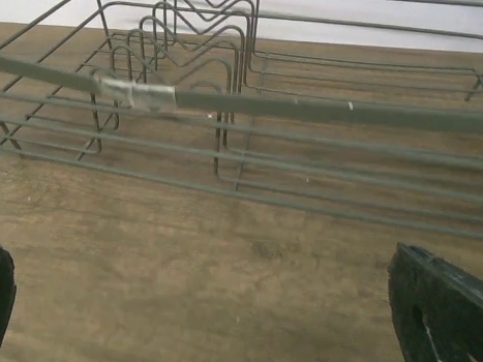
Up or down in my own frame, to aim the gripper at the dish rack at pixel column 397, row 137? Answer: Go down.
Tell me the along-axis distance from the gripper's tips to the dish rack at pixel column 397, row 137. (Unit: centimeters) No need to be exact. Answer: Something like 22 centimeters.
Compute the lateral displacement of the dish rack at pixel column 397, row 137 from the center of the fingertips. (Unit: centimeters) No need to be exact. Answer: Best guess: 16 centimeters right.
